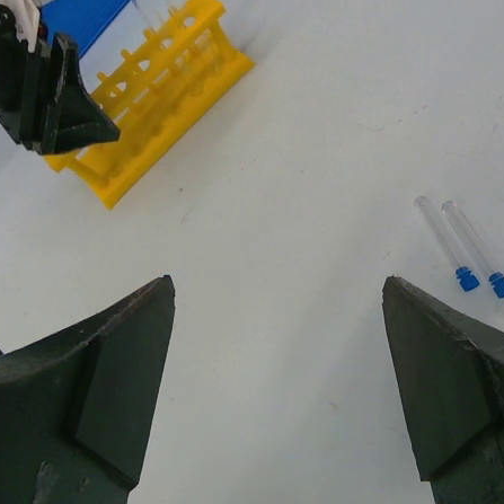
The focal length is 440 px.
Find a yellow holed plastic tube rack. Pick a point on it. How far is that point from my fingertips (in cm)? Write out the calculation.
Where the fingertips would meet: pixel (277, 286), depth ≈ 14.9 cm
Yellow holed plastic tube rack: pixel (167, 84), depth ≈ 46.6 cm
Forward = object depth − fingertip depth = 46.6 − 14.9 = 31.7 cm
Right of the fingertips ≈ -12.0 cm
Down from the fingertips ≈ -17.9 cm
Total distance = √(forward² + right² + down²) = √(31.7² + (-12.0)² + (-17.9)²) = 38.3 cm
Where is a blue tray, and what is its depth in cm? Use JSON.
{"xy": [81, 14], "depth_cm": 59.9}
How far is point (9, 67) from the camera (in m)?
0.329
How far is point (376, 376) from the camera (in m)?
0.336
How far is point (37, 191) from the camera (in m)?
0.548
